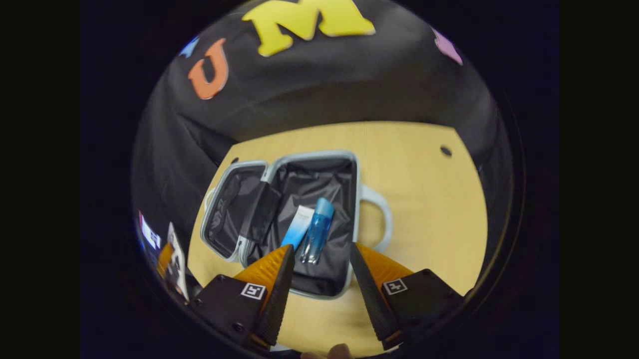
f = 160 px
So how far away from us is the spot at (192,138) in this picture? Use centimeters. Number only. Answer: 50.5
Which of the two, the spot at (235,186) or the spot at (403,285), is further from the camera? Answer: spot at (235,186)
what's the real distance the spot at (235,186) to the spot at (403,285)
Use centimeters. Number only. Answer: 46.1
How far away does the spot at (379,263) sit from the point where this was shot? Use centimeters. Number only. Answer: 10.3
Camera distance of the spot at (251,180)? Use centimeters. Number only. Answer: 41.5
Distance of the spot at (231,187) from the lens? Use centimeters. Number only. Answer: 42.4
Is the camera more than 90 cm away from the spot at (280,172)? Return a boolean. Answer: false
